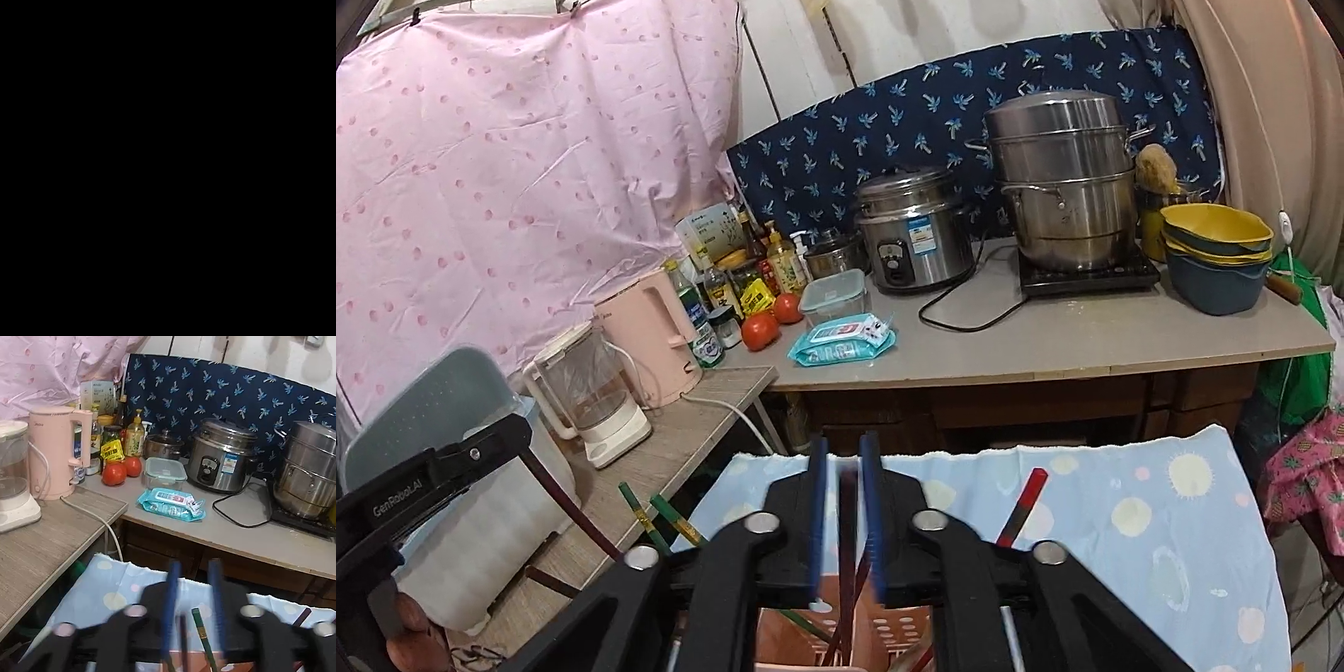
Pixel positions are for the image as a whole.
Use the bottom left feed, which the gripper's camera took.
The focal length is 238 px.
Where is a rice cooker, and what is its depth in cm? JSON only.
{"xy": [221, 458], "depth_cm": 85.2}
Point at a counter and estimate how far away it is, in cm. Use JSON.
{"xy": [252, 539], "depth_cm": 69.4}
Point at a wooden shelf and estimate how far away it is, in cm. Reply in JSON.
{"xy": [13, 562], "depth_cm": 35.7}
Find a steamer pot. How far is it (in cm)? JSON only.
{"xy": [317, 470], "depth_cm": 72.3}
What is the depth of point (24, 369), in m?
0.48
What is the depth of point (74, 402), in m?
0.84
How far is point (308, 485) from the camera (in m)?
0.74
